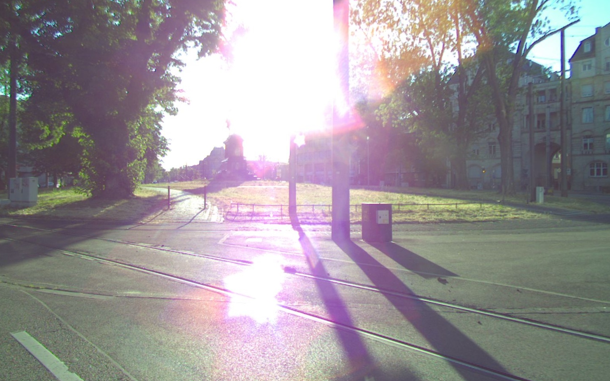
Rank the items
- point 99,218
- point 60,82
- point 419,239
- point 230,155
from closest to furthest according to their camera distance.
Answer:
1. point 419,239
2. point 99,218
3. point 60,82
4. point 230,155

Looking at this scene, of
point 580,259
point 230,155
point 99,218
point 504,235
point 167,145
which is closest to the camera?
point 580,259

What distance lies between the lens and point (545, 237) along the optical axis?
37.6ft

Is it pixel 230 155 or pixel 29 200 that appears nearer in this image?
pixel 29 200

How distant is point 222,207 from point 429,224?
9.10m

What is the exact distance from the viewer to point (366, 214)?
9.94 metres

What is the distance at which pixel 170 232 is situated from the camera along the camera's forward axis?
12.3m

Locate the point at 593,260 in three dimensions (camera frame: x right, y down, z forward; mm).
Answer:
(4945, 1161, 7839)

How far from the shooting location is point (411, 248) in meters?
9.26

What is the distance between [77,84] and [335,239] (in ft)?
46.6

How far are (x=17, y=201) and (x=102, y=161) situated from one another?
4318 millimetres

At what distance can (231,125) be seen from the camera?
183ft

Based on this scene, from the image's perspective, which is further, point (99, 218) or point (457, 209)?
point (457, 209)

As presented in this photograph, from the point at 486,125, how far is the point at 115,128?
99.5 feet

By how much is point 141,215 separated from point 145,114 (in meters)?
5.78

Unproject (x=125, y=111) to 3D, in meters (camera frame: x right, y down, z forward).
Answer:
(-7.94, -3.41, 18.03)

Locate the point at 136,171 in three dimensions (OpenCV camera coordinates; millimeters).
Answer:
(-8573, -944, 20823)

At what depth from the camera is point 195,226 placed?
46.2 feet

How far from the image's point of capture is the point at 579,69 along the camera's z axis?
229 ft

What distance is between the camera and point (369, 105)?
58.4m

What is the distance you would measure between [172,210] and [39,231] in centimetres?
592

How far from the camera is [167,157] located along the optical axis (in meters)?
67.5

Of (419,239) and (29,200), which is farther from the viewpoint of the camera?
(29,200)
